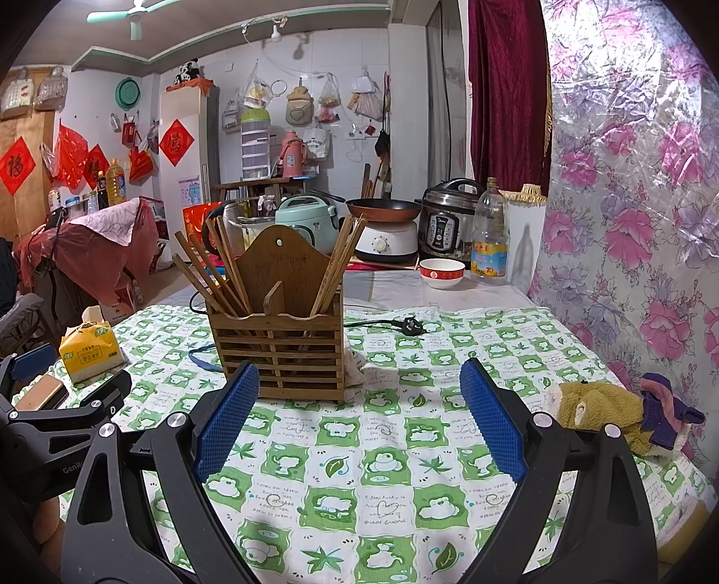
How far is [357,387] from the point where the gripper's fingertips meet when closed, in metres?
0.218

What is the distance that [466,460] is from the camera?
0.211 m

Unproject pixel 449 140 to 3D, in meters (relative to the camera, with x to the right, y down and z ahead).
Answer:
(0.763, -1.246, 2.026)

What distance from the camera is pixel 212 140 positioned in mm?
2048

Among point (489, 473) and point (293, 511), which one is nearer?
point (293, 511)

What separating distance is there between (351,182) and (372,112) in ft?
2.214

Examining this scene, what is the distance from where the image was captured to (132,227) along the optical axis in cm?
133.2

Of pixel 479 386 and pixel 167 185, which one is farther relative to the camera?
pixel 167 185

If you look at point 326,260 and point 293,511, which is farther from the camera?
point 326,260

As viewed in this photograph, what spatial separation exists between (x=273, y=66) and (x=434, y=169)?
178.9cm

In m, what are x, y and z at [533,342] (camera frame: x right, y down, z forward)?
(0.298, 0.094, 0.401)

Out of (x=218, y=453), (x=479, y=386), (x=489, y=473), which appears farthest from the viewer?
(x=489, y=473)

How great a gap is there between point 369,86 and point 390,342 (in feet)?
7.699

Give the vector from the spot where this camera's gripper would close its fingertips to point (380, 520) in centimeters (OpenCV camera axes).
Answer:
(1.6, 14.7, 3.1)

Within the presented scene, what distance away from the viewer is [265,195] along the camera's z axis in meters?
2.025

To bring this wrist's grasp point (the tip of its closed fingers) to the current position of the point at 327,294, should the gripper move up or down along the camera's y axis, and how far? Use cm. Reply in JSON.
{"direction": "up", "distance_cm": 3.0}

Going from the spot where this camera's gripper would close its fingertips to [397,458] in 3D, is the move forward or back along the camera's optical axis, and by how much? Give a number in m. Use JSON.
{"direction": "forward", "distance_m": 0.091}

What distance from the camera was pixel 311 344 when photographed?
27.6cm

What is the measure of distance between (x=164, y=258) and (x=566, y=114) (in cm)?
306.9

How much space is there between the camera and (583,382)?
0.219 metres

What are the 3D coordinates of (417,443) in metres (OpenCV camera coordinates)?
(0.058, 0.155, 0.240)

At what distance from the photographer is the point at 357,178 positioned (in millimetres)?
2314

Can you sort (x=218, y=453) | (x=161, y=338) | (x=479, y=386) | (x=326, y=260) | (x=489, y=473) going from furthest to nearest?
(x=161, y=338)
(x=326, y=260)
(x=489, y=473)
(x=479, y=386)
(x=218, y=453)

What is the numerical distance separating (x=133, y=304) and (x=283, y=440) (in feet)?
6.568

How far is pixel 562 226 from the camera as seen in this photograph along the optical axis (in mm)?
500

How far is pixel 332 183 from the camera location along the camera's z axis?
233.7cm

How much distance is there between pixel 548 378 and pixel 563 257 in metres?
0.356
